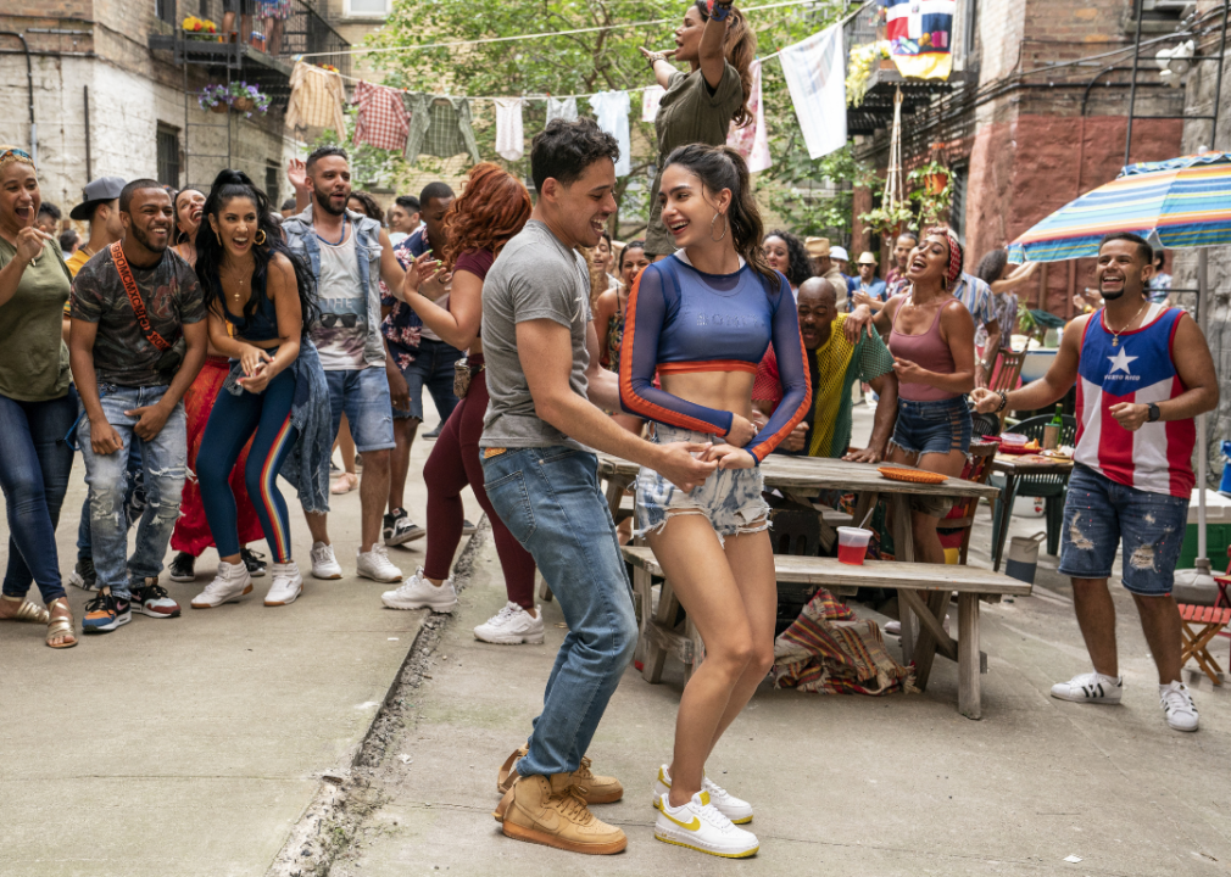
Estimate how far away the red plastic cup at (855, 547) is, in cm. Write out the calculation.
Edge pixels: (855, 527), (855, 564)
Real size ≈ 16.0 cm
Apparent size = 564 - 527 = 37 px
Focal length ≈ 1120 px
Distance from the camera = focal length · real size / apparent size = 1120 · 16.0 / 37 = 484.3 cm
